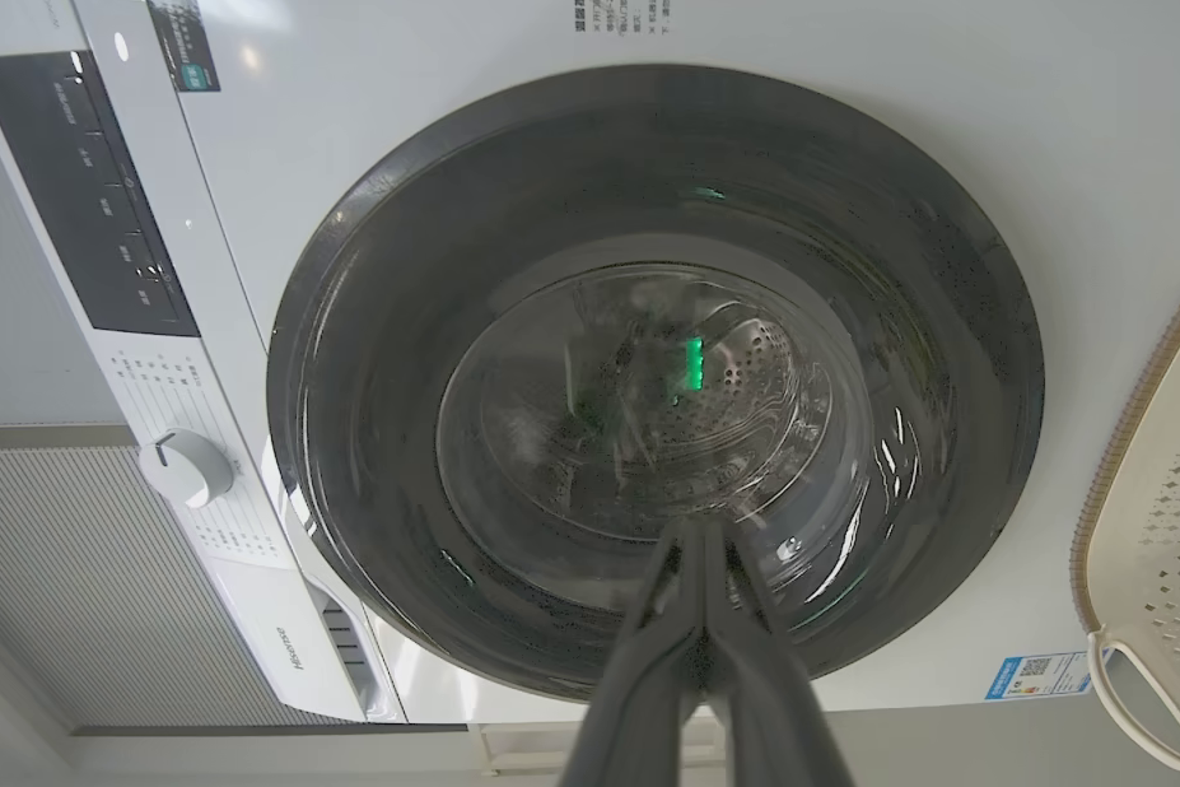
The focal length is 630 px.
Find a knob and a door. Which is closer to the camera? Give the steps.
Knob: pixel (185, 464), depth: about 40.8 cm
Door: pixel (406, 358), depth: about 36.3 cm
Compare the depths: 36.3 < 40.8
Answer: door
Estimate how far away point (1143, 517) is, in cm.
44.8
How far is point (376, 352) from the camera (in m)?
0.349
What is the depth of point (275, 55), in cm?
29.0
